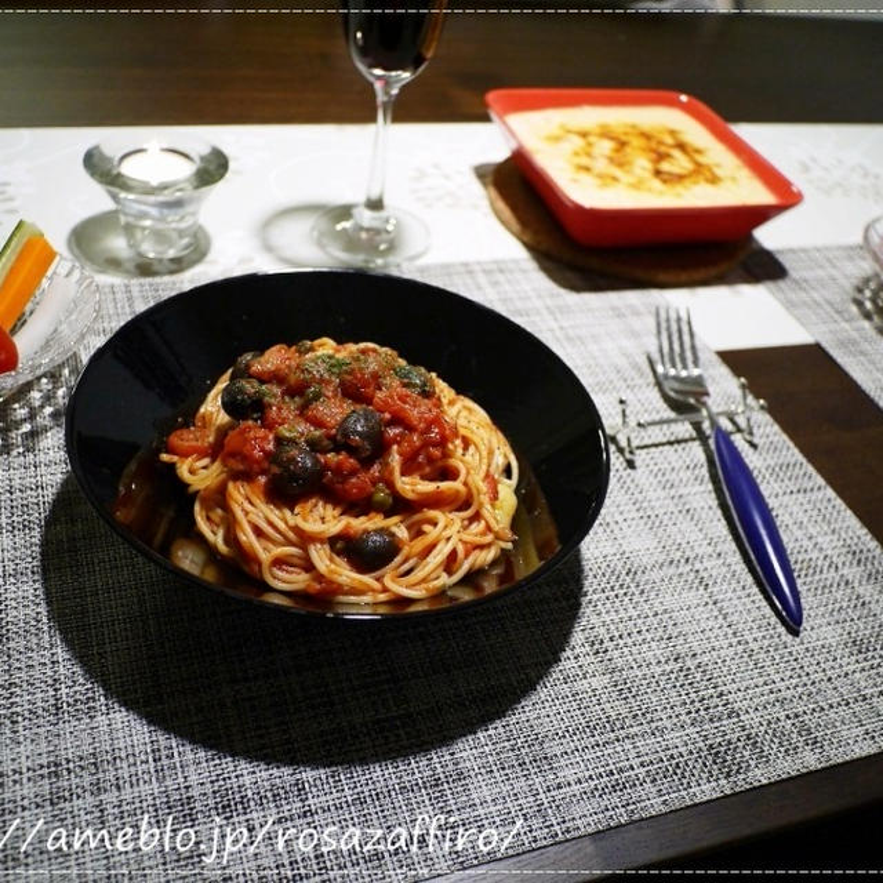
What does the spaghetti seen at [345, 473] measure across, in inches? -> approx. 5.4 inches
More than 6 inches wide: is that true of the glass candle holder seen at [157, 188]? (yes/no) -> no
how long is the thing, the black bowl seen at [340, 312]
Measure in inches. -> approx. 8.5 inches
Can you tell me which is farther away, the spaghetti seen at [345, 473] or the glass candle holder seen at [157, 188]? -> the glass candle holder
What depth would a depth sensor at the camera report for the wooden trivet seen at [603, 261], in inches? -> approx. 27.2 inches
